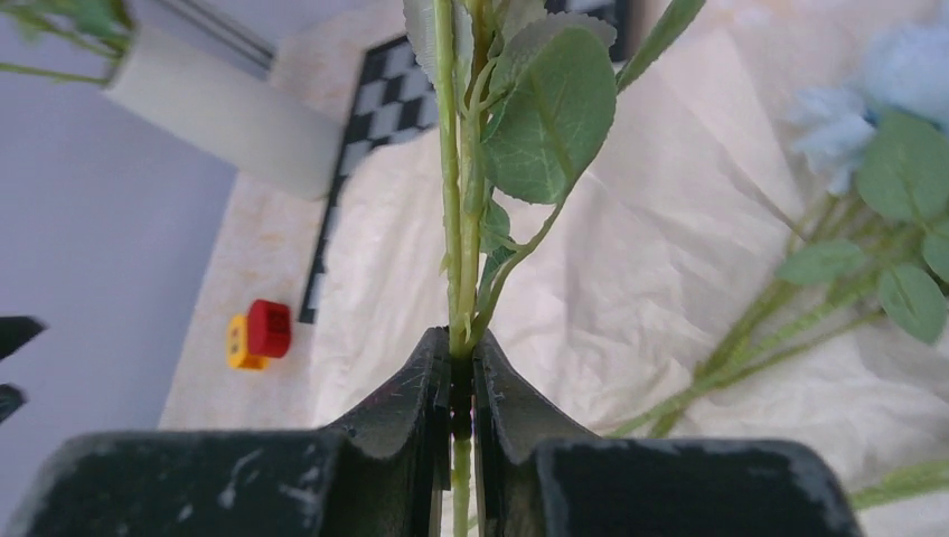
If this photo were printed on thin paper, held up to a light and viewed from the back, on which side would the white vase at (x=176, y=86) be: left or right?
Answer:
Right
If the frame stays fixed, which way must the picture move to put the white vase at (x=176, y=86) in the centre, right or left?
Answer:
Right
